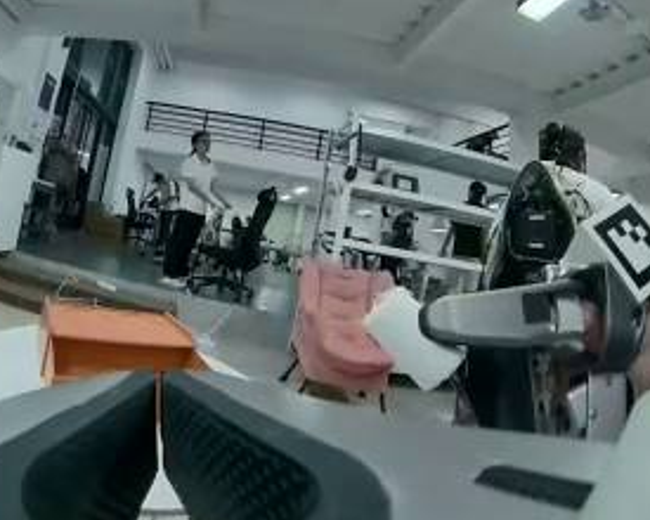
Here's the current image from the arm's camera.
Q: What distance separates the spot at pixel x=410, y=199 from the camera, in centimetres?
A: about 291.4 cm
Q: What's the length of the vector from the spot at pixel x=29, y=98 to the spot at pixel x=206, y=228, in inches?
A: about 103.8 in
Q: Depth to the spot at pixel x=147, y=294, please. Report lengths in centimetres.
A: about 288.1 cm
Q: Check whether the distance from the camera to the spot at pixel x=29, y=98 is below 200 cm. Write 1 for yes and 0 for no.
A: 0
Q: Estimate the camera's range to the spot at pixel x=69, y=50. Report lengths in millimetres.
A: about 3411 mm
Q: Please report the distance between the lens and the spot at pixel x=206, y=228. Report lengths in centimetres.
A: about 334.4 cm
